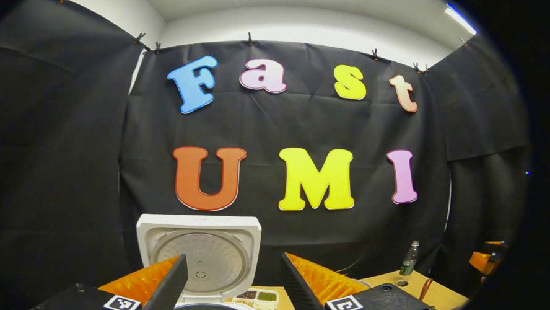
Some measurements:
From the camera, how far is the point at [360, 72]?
1.008 meters
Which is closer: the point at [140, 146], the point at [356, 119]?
The point at [140, 146]
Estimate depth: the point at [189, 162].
0.820 meters
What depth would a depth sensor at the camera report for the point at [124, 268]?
0.574 meters
